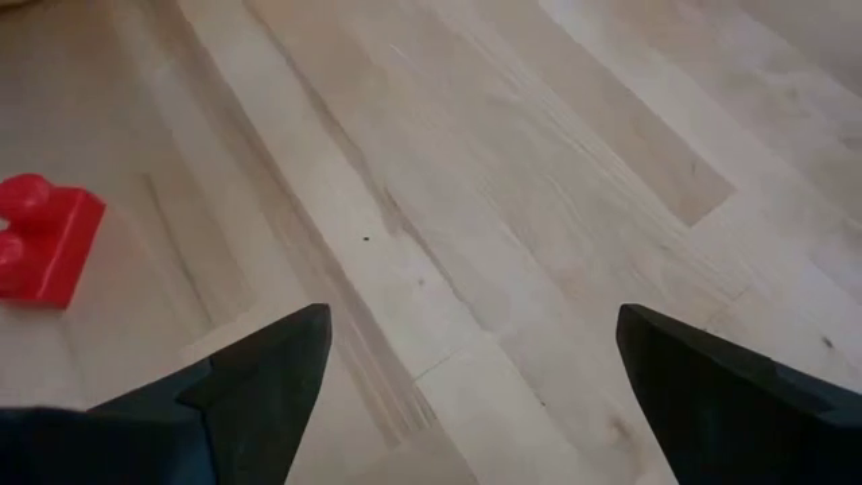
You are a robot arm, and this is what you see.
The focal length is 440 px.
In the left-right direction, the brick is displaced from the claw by 8.3 in to the left.
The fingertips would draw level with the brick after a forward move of 4.3 in.
